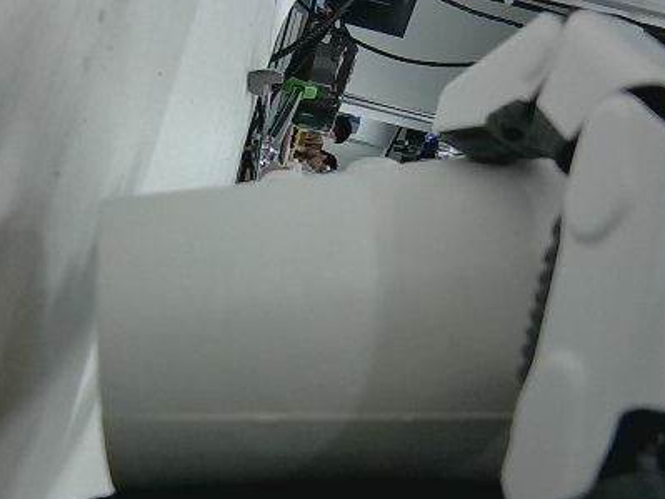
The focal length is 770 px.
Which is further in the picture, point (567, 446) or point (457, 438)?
point (457, 438)

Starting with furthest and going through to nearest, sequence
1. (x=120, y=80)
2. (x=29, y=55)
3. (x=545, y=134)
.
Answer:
1. (x=120, y=80)
2. (x=29, y=55)
3. (x=545, y=134)

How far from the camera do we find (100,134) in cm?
17.6

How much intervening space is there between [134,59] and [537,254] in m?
0.120

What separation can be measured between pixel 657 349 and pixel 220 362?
0.180ft

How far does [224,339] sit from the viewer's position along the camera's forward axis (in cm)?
10.6

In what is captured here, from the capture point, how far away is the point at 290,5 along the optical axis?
0.613m

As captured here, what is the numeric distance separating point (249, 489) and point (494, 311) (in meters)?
0.043

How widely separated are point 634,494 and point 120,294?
69mm

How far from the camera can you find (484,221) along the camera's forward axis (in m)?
0.114

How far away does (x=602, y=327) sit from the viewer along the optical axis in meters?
0.083

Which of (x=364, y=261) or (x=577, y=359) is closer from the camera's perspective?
(x=577, y=359)

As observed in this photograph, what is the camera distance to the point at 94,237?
0.615 ft

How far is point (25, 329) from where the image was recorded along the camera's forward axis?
15.5cm

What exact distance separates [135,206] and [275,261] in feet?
0.081

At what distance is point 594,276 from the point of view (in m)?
0.085

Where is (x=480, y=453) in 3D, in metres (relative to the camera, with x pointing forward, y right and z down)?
(0.110, 0.021, 0.029)

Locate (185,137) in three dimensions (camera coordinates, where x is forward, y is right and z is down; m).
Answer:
(0.294, -0.056, -0.043)

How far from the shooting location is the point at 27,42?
120mm

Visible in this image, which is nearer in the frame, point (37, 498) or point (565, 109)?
point (565, 109)

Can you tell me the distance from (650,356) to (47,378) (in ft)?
0.466

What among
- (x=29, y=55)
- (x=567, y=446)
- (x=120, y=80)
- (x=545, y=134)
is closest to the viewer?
(x=567, y=446)

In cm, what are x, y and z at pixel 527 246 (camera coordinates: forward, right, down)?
(11.2, 2.8, 0.0)
